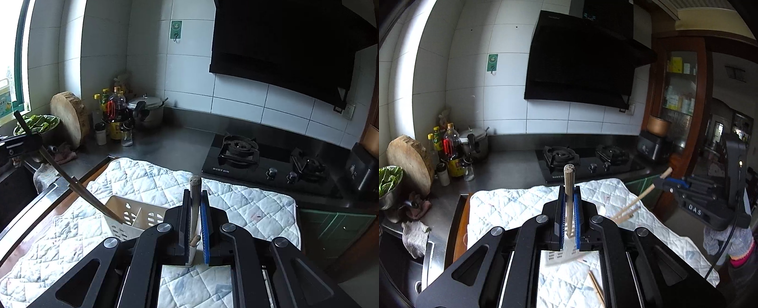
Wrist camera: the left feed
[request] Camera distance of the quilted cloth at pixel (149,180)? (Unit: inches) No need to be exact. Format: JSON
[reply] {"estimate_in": 23}
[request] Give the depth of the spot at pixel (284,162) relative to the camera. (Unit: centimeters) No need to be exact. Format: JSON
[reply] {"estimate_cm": 83}
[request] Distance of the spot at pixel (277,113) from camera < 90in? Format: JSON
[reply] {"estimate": true}
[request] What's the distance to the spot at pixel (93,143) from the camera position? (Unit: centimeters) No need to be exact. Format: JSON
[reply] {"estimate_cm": 83}
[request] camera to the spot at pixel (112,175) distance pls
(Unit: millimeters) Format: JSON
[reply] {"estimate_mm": 592}
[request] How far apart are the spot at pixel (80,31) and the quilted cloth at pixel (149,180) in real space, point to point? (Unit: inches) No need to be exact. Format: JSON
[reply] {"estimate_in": 33}
